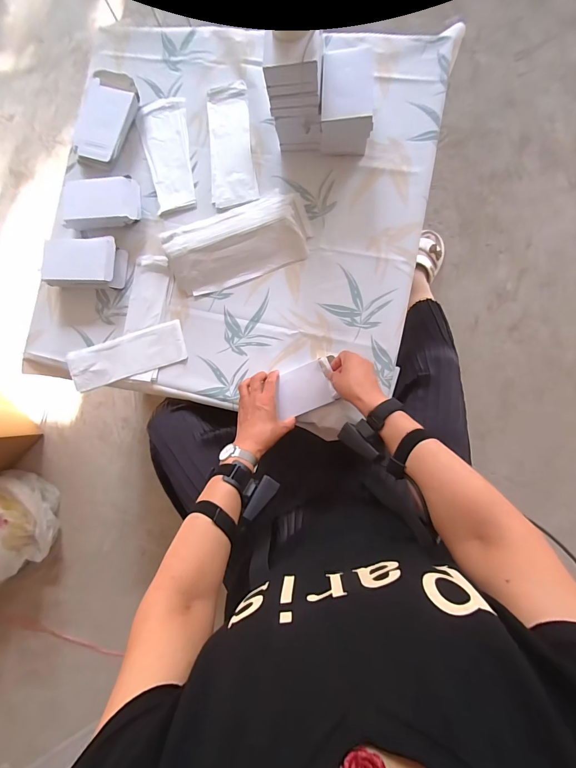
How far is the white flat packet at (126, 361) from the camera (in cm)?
70.5
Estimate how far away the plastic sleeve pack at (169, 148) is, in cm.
73.4
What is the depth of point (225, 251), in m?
0.653
